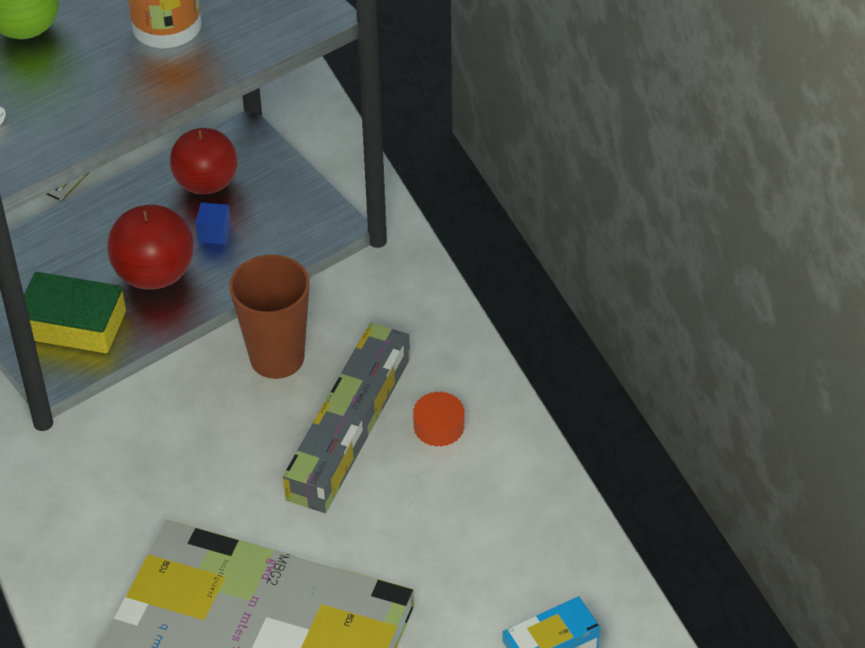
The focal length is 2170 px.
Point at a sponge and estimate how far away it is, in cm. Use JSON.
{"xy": [74, 311], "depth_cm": 206.4}
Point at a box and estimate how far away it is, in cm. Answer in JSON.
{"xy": [346, 418], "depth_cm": 199.3}
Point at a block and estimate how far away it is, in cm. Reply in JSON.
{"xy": [213, 223], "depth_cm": 215.0}
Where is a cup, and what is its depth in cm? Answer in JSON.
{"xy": [272, 312], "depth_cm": 198.9}
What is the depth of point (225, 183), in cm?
219.3
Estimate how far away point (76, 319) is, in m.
2.057
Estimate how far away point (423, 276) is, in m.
2.160
